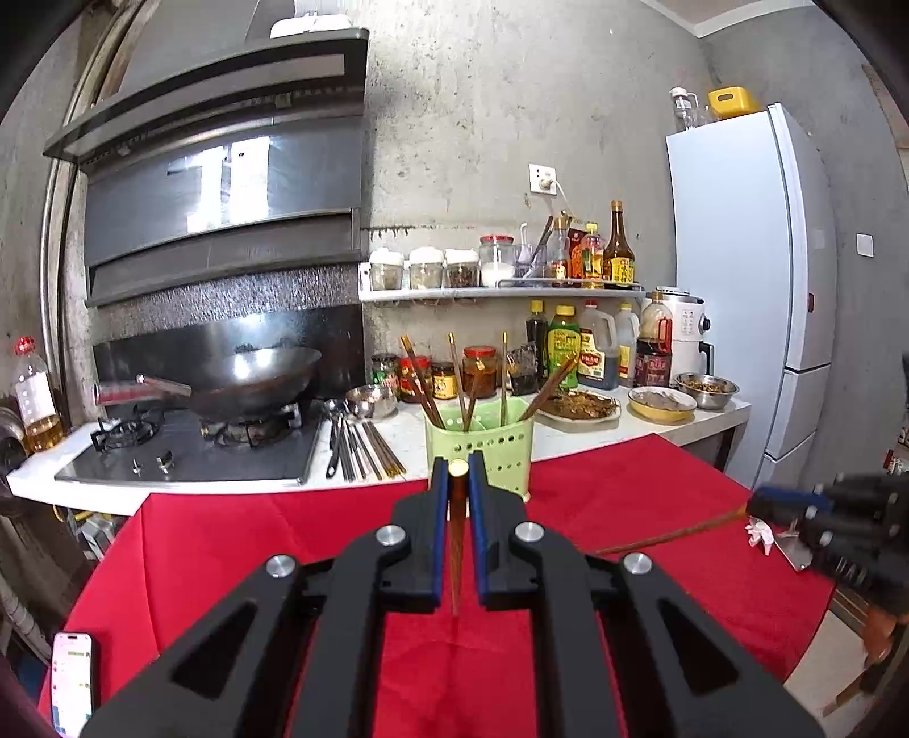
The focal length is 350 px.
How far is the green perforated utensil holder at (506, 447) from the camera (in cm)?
46.7
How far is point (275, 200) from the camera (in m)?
0.690
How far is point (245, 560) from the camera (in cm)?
33.8
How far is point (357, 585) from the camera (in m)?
0.061
